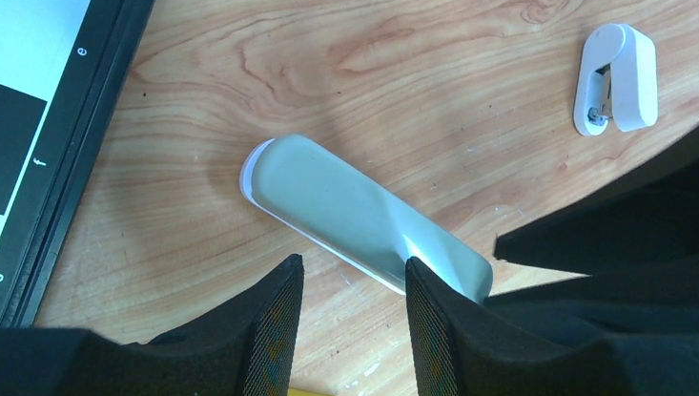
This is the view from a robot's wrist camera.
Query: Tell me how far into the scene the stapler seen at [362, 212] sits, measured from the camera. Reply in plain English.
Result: The depth of the stapler seen at [362, 212] is 14.8 cm.
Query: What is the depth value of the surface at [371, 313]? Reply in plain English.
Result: The image puts the surface at [371, 313] at a depth of 20.5 cm.
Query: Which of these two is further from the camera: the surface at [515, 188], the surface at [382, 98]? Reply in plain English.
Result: Of the surface at [515, 188] and the surface at [382, 98], the one sitting further away is the surface at [515, 188].
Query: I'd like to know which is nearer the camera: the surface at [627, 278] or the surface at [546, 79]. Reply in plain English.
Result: When the surface at [627, 278] and the surface at [546, 79] are compared by distance to the camera, the closer is the surface at [627, 278].
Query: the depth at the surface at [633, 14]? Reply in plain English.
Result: Seen from the camera, the surface at [633, 14] lies at a depth of 29.2 cm.
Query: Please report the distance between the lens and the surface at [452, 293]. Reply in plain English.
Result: The surface at [452, 293] is at a depth of 10.3 cm.
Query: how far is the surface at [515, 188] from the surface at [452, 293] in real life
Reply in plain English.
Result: From the surface at [452, 293] to the surface at [515, 188] it is 16.5 cm.
